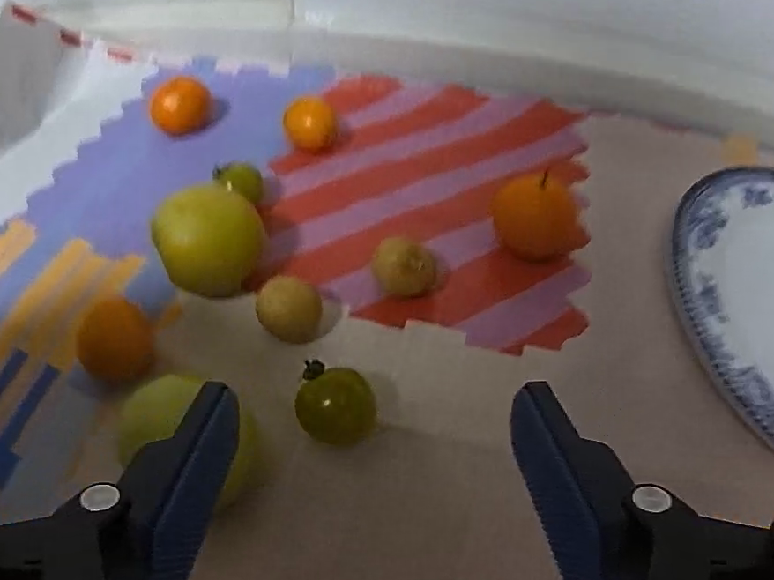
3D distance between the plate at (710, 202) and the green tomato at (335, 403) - 23.0 centimetres.
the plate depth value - 26.1 centimetres.
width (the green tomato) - 2.9 centimetres.
